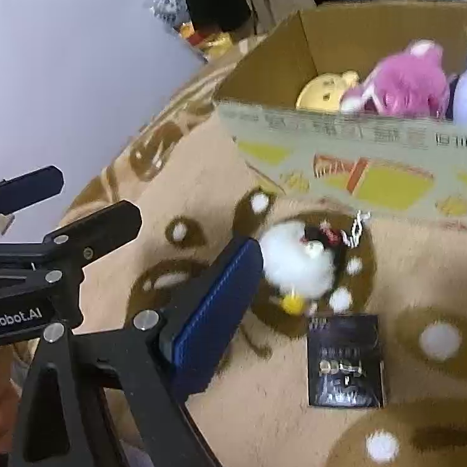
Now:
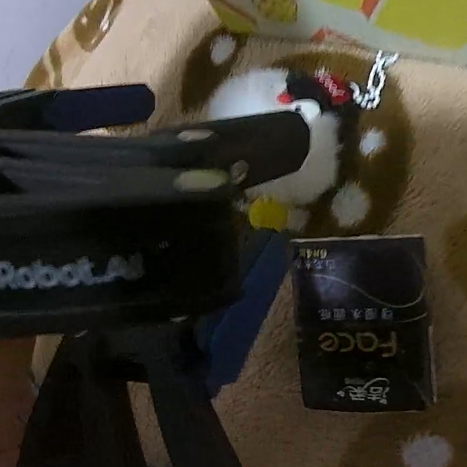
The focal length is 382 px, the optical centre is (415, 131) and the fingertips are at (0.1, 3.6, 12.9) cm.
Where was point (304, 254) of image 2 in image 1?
[314, 321]
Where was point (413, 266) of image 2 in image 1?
[372, 330]
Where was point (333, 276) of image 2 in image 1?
[328, 332]
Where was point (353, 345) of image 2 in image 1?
[338, 369]
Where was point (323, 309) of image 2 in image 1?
[323, 349]
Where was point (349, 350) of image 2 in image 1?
[336, 372]
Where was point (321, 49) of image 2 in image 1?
[324, 208]
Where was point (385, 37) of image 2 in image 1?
[362, 203]
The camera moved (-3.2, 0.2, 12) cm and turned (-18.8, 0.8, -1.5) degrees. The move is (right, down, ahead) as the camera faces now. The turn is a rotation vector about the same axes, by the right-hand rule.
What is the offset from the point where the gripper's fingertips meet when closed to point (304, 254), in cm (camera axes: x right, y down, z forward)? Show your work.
Same point in image 1: (314, 321)
Lens distortion: too large to triangulate
Depth by eye ~ 12.1 cm
Right of the camera ~ -3.8 cm
Down from the camera ~ 4.2 cm
Offset = (right, down, depth) - fingertips = (-3.8, 4.2, 12.1) - (0.1, 3.6, 12.9) = (-3.9, 0.6, -0.8) cm
Between the fingers? maybe
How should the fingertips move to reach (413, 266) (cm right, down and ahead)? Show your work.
Same point in image 1: (372, 330)
Lens distortion: too large to triangulate
Depth by eye ~ 12.0 cm
Right of the camera ~ -0.1 cm
Down from the camera ~ 4.5 cm
Offset = (right, down, depth) - fingertips = (-0.1, 4.5, 12.0) - (0.1, 3.6, 12.9) = (-0.2, 0.9, -0.9) cm
Between the fingers? yes
